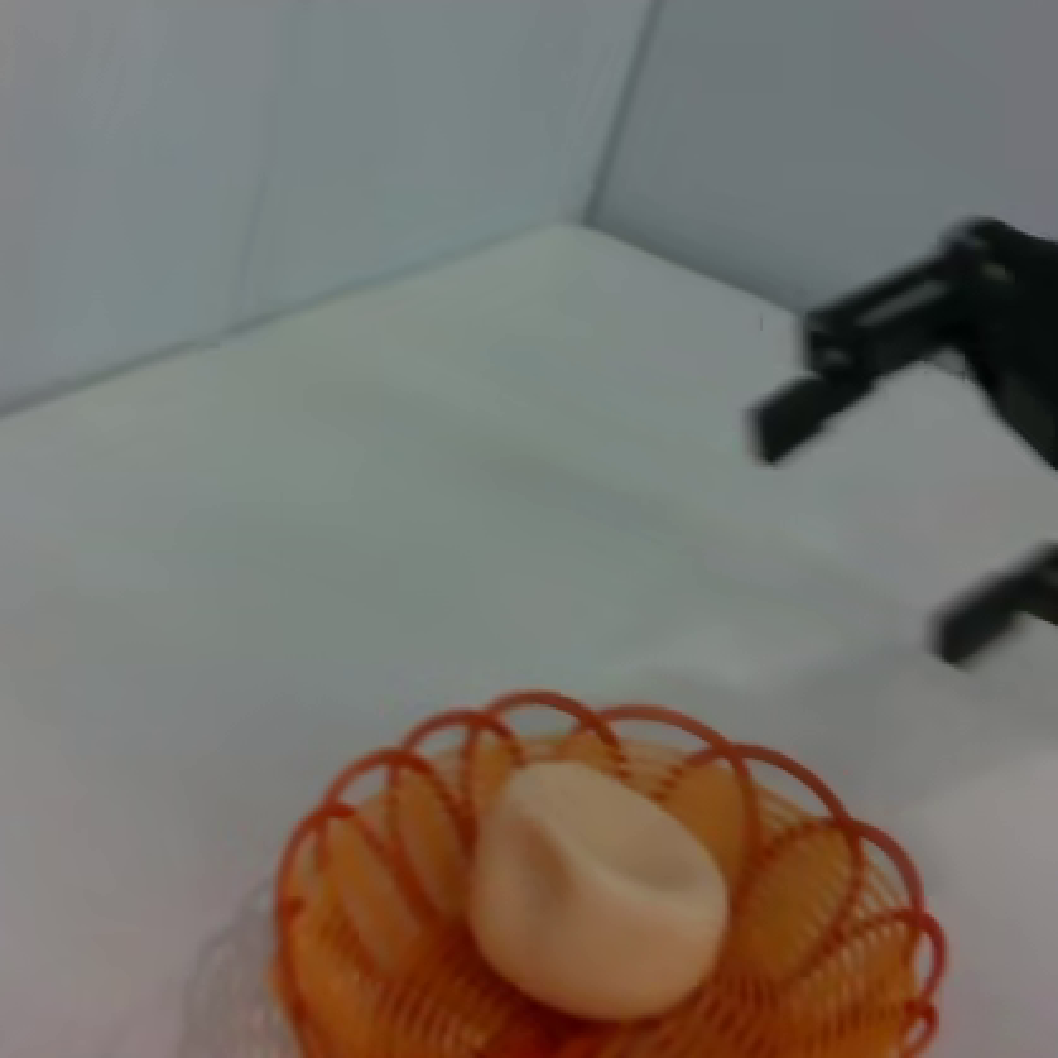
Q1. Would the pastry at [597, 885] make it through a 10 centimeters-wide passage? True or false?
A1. True.

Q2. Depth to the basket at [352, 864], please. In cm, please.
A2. ~34.1 centimeters.

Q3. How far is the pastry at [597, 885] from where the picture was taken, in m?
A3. ~0.331 meters.

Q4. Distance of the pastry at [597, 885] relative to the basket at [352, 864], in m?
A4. ~0.053 meters.

